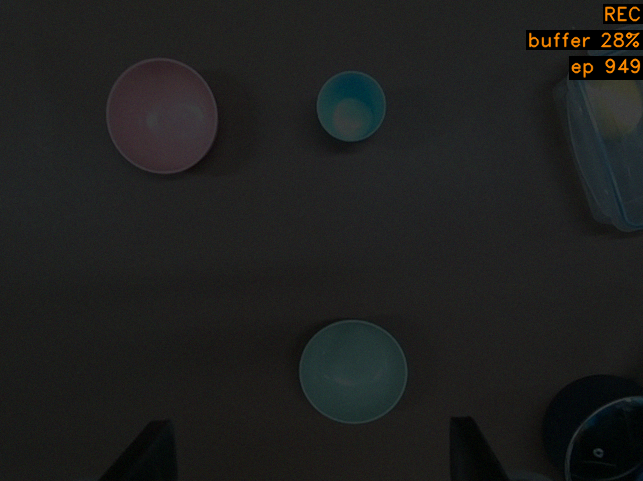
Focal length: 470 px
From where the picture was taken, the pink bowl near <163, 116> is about 0.606 m away.
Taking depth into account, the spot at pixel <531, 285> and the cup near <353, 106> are 0.325 m apart.
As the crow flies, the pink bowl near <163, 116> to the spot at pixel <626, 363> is 0.686 m.
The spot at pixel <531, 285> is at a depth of 0.590 m.
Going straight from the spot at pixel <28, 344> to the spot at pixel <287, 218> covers 0.405 m.
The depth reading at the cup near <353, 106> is 0.589 m.
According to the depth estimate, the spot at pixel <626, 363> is 0.589 m from the camera.
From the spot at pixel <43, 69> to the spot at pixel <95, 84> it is 0.070 m.
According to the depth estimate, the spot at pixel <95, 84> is 0.617 m from the camera.
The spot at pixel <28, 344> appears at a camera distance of 0.658 m.
